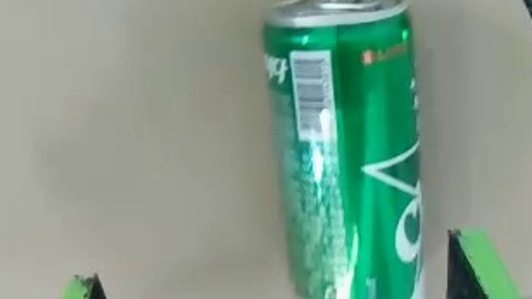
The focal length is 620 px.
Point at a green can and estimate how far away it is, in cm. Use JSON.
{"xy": [341, 49], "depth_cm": 18.9}
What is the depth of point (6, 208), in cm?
25.9
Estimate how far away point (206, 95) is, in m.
0.250
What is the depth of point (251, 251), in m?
0.272
